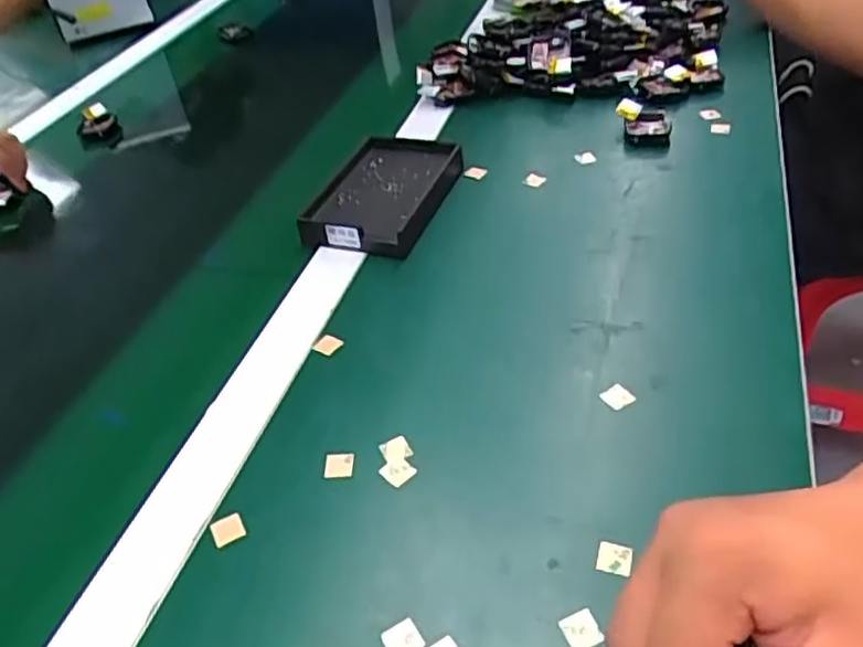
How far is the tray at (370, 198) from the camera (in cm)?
59.2
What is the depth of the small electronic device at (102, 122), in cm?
77.7
